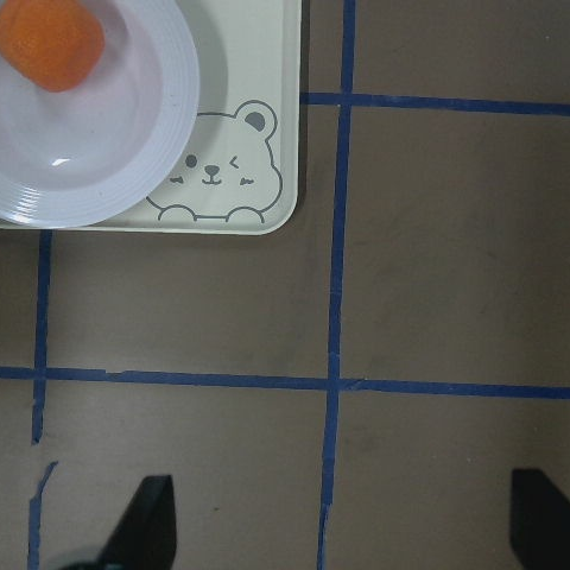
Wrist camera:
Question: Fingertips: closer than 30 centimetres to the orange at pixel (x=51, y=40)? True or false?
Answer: False.

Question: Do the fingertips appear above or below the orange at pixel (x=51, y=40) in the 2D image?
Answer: Below.

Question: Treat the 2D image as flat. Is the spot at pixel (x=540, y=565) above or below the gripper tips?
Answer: Below.

